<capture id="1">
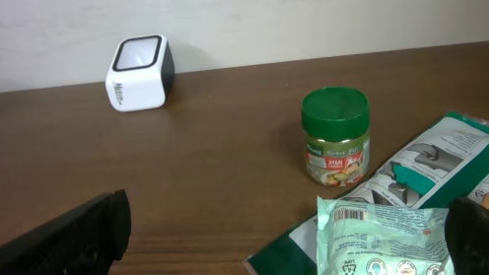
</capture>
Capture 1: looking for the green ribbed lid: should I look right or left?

Right.

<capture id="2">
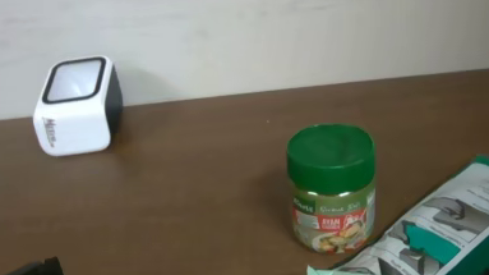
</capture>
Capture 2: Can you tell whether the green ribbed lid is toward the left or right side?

Right.

